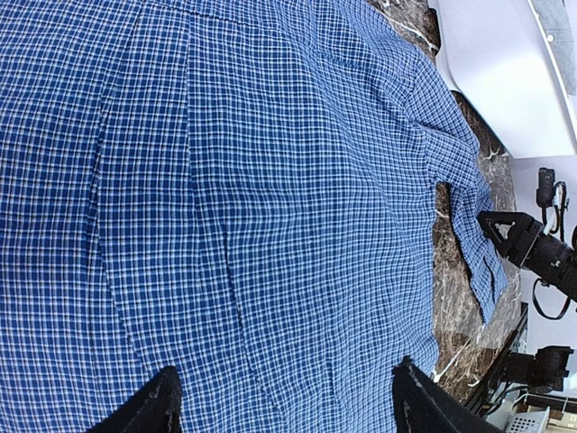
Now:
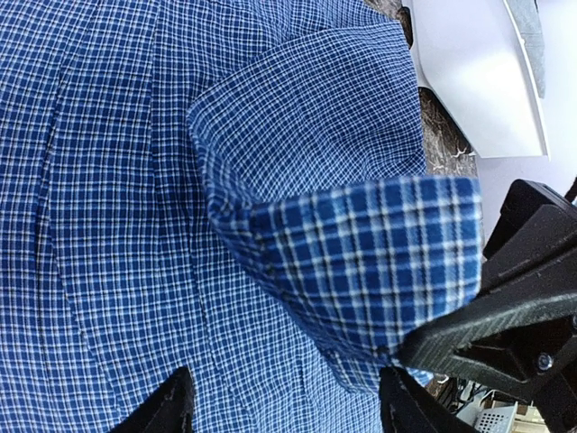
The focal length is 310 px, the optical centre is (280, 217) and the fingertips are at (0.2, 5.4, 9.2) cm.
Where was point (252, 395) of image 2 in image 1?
[283, 394]
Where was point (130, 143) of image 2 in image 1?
[170, 166]
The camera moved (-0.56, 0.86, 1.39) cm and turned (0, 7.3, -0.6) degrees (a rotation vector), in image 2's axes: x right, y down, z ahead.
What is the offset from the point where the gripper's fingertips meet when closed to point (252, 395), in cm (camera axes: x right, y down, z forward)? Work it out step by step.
Match in image 1: (283, 394)
Lens distortion: too large to triangulate
Depth by eye ≈ 18.3 cm
Right of the camera ≈ -1.8 cm
Down from the camera ≈ 11.9 cm
From the fingertips = (right, down, depth) − fingertips = (-1.8, 11.9, 18.3) − (0.2, 5.4, 9.2) = (-2.0, 6.5, 9.1) cm
Would closing now pinch that exact spot? no
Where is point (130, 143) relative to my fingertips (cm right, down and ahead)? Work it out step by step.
Match in image 1: (170, 166)
Lens distortion: too large to triangulate
Depth by eye ≈ 14.7 cm
Right of the camera ≈ -7.9 cm
Down from the camera ≈ -3.9 cm
From the fingertips = (right, down, depth) − fingertips = (-7.9, -3.9, 14.7) − (0.2, 5.4, 9.2) = (-8.1, -9.3, 5.5) cm
Would closing now pinch that exact spot? no
